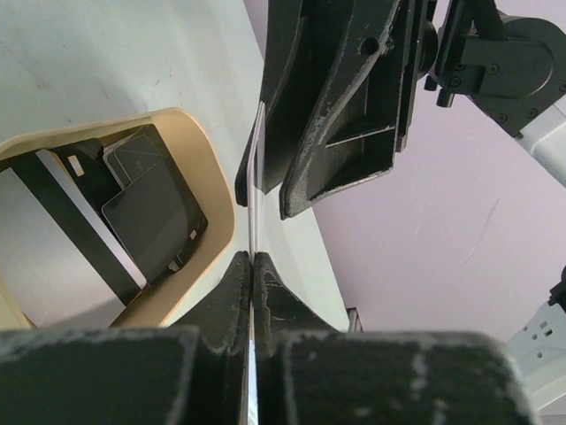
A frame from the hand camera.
Q: Could you estimate how far pixel (231,120) is from the camera?
A: 44.7 cm
Q: Work out whether pixel (140,321) or pixel (212,200) is the more distant one.
A: pixel (212,200)
Q: camera to pixel (216,243) distance pls
A: 26.9 cm
Q: What's the depth to pixel (30,26)?
A: 20.4 cm
